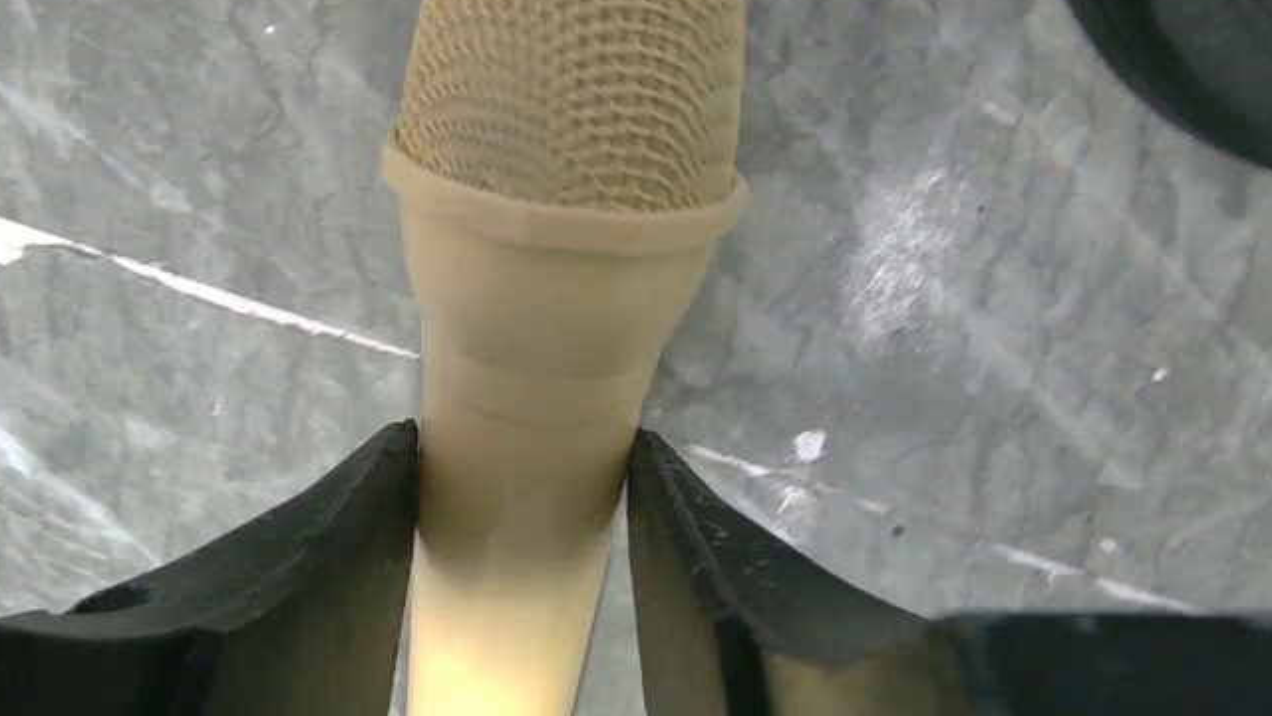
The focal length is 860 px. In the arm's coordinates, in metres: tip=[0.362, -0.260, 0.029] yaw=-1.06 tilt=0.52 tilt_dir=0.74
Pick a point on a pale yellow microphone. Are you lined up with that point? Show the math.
Pale yellow microphone: at (559, 172)
Going straight down, the gripper lands at: (525, 442)
Offset right in the picture ≈ 0.010 m
Offset up in the picture ≈ 0.052 m
Picture right, in the arm's axes = (cos(yaw), sin(yaw)) = (cos(-1.06), sin(-1.06)) = (0.489, -0.872)
Picture up, in the arm's axes = (-sin(yaw), cos(yaw)) = (0.872, 0.489)
Move = offset right × picture right + offset up × picture up = 0.010 × (0.489, -0.872) + 0.052 × (0.872, 0.489) = (0.050, 0.017) m
Target = tip + move = (0.362, -0.260) + (0.050, 0.017) = (0.412, -0.243) m
Distance to move = √(0.050² + 0.017²) = 0.053 m
Lined up (within 0.02 m)? 0.053 ≥ 0.02, so no
